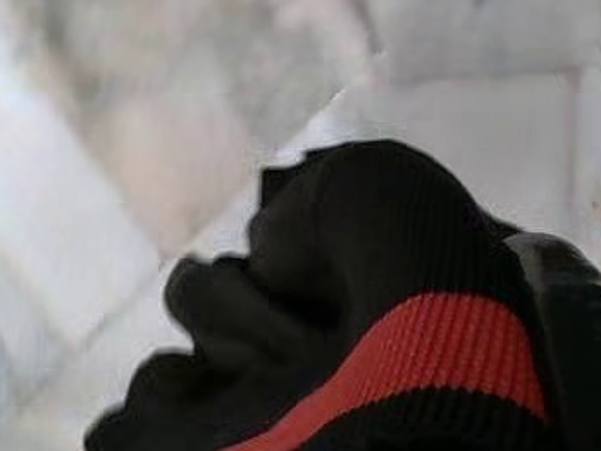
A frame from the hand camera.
Please tell me the depth of the spot at pixel (105, 14) as seen from the camera. Answer in a sentence.
=> It's about 68.6 centimetres away.
Tell me how far into the scene the spot at pixel (57, 444) sits, measured from the camera. Answer in a sentence.
=> I'd estimate 62.9 centimetres.
Report the depth value at the spot at pixel (446, 352). Answer in a sentence.
=> That's 6.2 centimetres.
what depth is the spot at pixel (240, 67) at
Answer in a sentence.
=> That's 67.8 centimetres.
What's the range from the camera to the spot at pixel (240, 102)? Answer in a sentence.
=> The depth is 67.3 centimetres.
what depth is the spot at pixel (54, 334) at
Answer in a sentence.
=> The camera is 64.3 centimetres from the spot at pixel (54, 334).
What distance is the spot at pixel (59, 324) from the camera at? Tell me briefly.
=> Around 64.5 centimetres.
Kindly provide the distance between the spot at pixel (240, 102) and the spot at pixel (57, 444). Answer in a sentence.
=> It comes to 34.9 centimetres.
